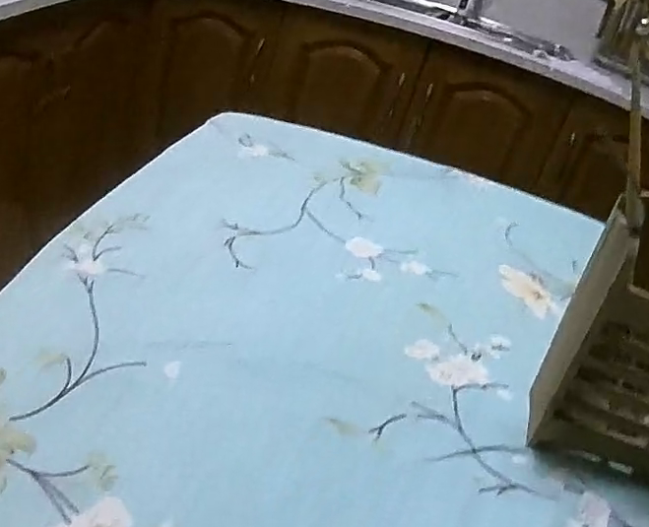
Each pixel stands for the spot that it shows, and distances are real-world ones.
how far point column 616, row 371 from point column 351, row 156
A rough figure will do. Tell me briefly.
It's about 15 inches.
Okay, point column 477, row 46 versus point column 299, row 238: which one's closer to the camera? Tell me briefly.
The nearer one is point column 299, row 238.
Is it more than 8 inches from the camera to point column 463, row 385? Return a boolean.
true
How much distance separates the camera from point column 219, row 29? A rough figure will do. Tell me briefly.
Estimated at 57 inches.
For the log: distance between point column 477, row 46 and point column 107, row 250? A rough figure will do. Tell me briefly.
That's roughly 44 inches.
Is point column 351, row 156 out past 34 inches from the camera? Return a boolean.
false
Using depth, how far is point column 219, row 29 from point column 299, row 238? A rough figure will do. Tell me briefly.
The distance is about 45 inches.
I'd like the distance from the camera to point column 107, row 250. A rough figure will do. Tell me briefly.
Depth: 16 inches.
